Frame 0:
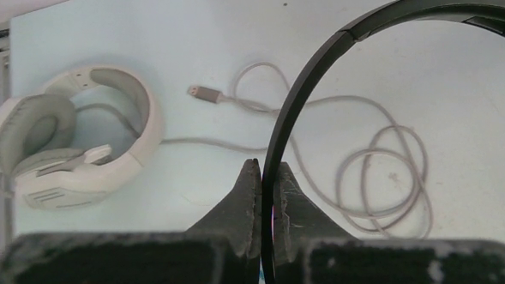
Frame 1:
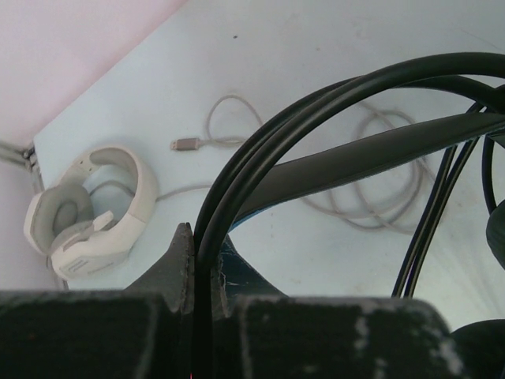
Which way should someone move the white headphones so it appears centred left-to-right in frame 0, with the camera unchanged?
right
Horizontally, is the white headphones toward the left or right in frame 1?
left
